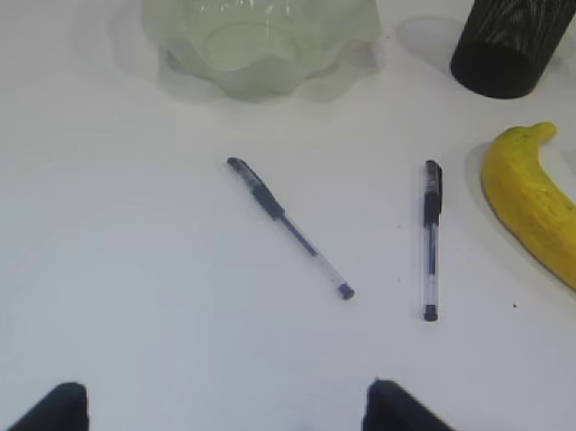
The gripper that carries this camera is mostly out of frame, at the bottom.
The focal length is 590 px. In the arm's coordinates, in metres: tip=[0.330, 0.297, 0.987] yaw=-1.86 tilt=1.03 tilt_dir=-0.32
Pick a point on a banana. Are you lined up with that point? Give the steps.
Banana: pixel (552, 227)
Going straight down, the gripper lands: below the image
Gap right in the image ≈ 0.236 m
Gap up in the image ≈ 0.226 m
Image right, in the arm's axes = (cos(yaw), sin(yaw)) = (cos(-1.86), sin(-1.86)) = (-0.285, -0.958)
Image up, in the arm's axes = (-sin(yaw), cos(yaw)) = (0.958, -0.285)
Move = gap right * image right + gap up * image up = 0.236 * (-0.285, -0.958) + 0.226 * (0.958, -0.285) = (0.149, -0.290) m
Goal = tip + move = (0.330, 0.297) + (0.149, -0.290) = (0.479, 0.007) m
Length of the move = sqrt(0.149^2 + (-0.290)^2) = 0.326 m
Lined up (within 0.02 m)? 0.326 >= 0.02, so no
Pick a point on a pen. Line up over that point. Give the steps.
Pen: pixel (257, 189)
Going straight down, the gripper lands: below the image
Gap right in the image ≈ 0.041 m
Gap up in the image ≈ 0.279 m
Image right, in the arm's axes = (cos(yaw), sin(yaw)) = (cos(-1.86), sin(-1.86)) = (-0.285, -0.958)
Image up, in the arm's axes = (-sin(yaw), cos(yaw)) = (0.958, -0.285)
Move = gap right * image right + gap up * image up = 0.041 * (-0.285, -0.958) + 0.279 * (0.958, -0.285) = (0.256, -0.119) m
Goal = tip + move = (0.330, 0.297) + (0.256, -0.119) = (0.586, 0.178) m
Length of the move = sqrt(0.256^2 + (-0.119)^2) = 0.282 m
Lined up already (within 0.02 m)? 0.282 >= 0.02, so no
